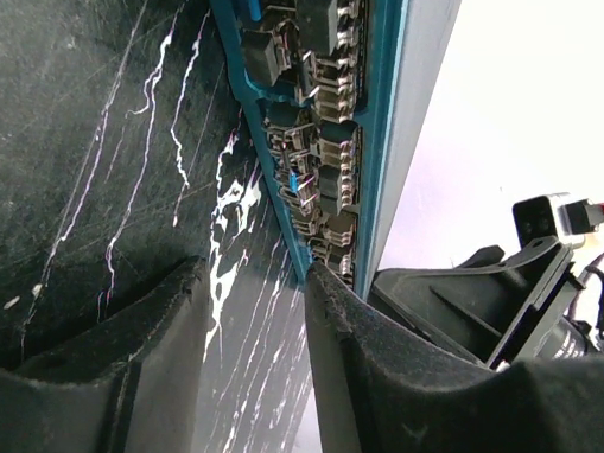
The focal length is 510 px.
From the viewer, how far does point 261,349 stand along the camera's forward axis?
28.1 cm

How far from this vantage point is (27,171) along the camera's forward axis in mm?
73

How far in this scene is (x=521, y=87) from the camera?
2.257 feet

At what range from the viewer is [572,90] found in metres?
0.677

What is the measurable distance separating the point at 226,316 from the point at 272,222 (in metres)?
0.046

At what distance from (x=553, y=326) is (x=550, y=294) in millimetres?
20

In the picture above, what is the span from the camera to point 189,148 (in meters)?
0.124

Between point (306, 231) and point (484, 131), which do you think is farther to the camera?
point (484, 131)

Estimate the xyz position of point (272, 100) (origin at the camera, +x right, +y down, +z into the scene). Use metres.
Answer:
(-0.008, -0.033, 0.135)

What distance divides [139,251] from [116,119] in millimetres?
35

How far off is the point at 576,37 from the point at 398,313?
563 millimetres

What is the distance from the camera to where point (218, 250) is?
16.7cm

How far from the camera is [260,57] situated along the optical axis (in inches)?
4.01

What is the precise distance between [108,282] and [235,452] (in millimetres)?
219

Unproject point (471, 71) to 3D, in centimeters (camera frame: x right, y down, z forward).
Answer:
(22.7, -20.9, 70.2)

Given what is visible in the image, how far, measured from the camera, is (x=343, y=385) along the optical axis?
0.273ft

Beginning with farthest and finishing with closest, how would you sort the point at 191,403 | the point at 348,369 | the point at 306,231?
the point at 306,231 → the point at 191,403 → the point at 348,369

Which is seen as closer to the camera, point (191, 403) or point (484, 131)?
point (191, 403)

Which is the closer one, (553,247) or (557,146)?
(553,247)

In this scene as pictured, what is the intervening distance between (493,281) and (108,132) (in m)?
0.289

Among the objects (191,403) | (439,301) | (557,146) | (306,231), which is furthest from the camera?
(557,146)

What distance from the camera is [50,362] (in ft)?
0.242

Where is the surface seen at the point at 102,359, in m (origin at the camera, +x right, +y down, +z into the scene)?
(-0.030, 0.020, 0.075)
